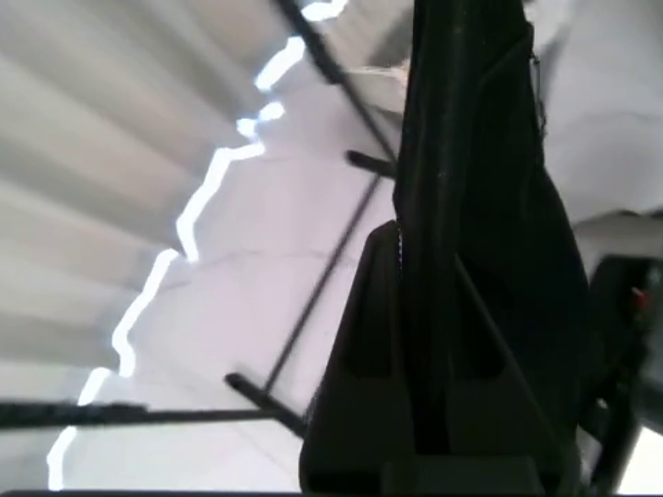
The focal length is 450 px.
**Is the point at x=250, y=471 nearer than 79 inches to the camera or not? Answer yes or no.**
yes

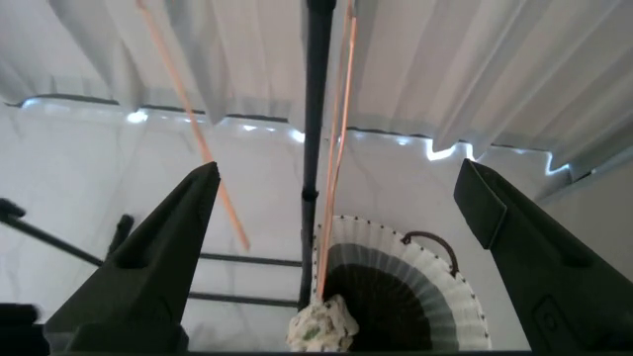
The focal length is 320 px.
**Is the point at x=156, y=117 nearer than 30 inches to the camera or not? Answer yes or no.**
no

